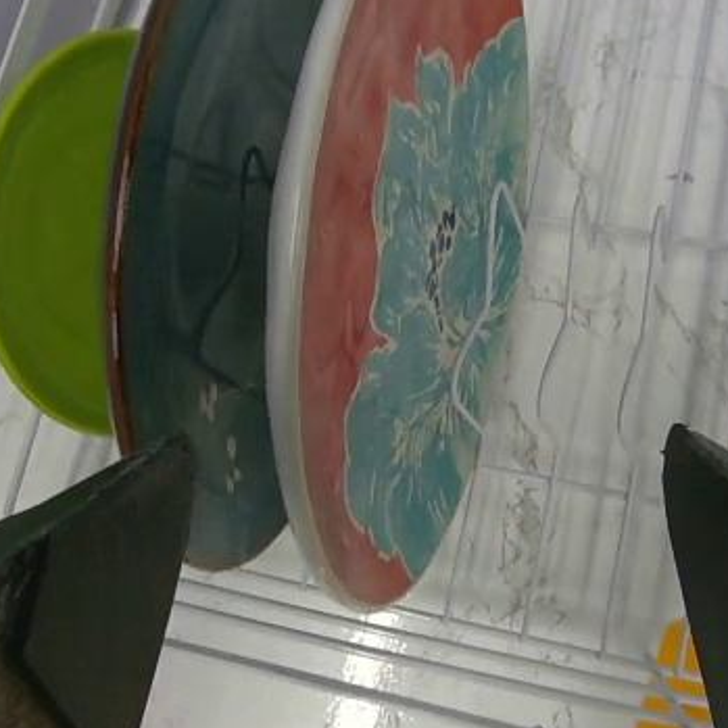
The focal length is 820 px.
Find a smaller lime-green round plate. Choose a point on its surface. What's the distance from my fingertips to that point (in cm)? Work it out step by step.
Where the fingertips would meet: pixel (426, 456), depth ~ 14.9 cm
Smaller lime-green round plate: pixel (40, 188), depth ~ 27.0 cm
Ahead = object depth - fingertip depth = 27.0 - 14.9 = 12.1 cm
Right of the fingertips ~ -13.0 cm
Down from the fingertips ~ -7.3 cm
Straight-line distance = sqrt(ahead**2 + right**2 + down**2) = sqrt(12.1**2 + (-13.0)**2 + (-7.3)**2) = 19.2 cm
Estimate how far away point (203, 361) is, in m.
0.21
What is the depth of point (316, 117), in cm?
15.4
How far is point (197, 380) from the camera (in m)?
0.21
